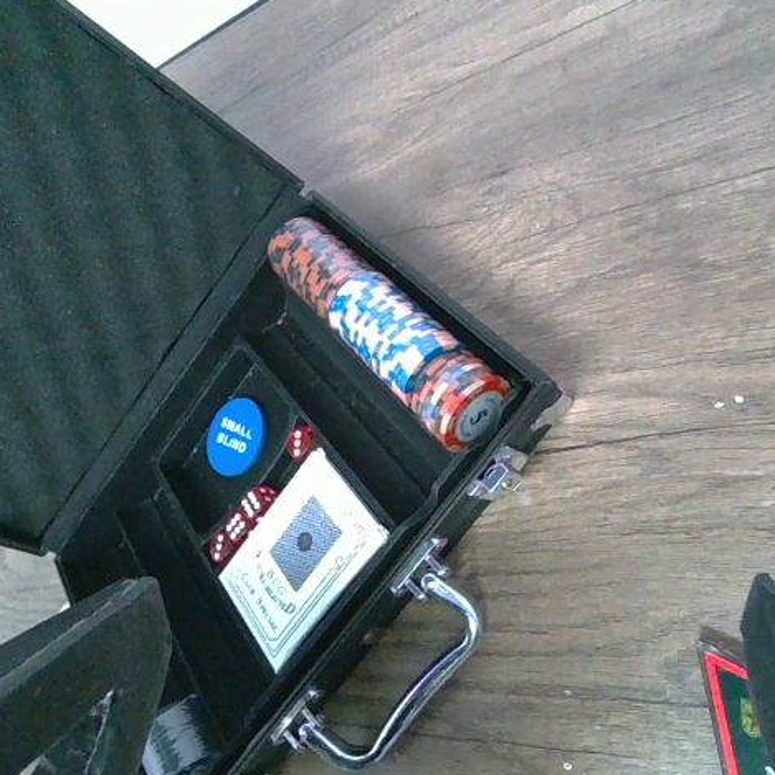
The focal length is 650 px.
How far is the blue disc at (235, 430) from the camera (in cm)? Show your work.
Real size ≈ 4.7 cm
Edges: (235, 399), (235, 475)
Apparent size = 475 − 399 = 76 px
Distance = focal length × real size ÷ apparent size = 650 × 4.7 ÷ 76 = 40.2 cm
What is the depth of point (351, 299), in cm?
32.0
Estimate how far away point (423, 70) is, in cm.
40.4
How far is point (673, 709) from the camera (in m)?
0.242
